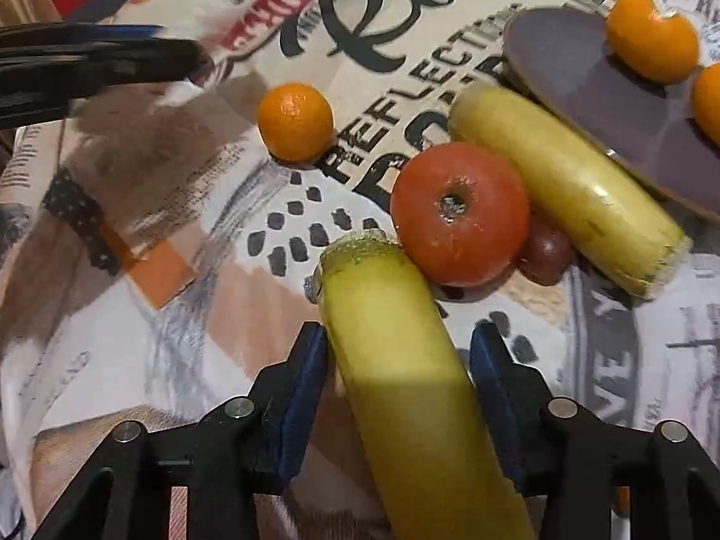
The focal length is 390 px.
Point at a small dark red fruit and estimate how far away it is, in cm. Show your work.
Position in the image: (546, 255)
Edges: (538, 285), (555, 225)
Size in pixels = sqrt((555 - 538)^2 + (285 - 225)^2) = 62 px
Physical size ≈ 2.3 cm
Distance from the camera = focal length * physical size / size in pixels = 390 * 2.3 / 62 = 14.5 cm
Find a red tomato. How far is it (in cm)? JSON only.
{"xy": [459, 214], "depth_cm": 11.5}
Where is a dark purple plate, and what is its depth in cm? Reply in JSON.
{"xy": [606, 88], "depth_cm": 19.4}
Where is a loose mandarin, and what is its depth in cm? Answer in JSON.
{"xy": [296, 122], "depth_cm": 16.1}
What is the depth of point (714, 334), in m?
0.121
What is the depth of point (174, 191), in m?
0.163
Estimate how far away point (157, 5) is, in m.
0.242
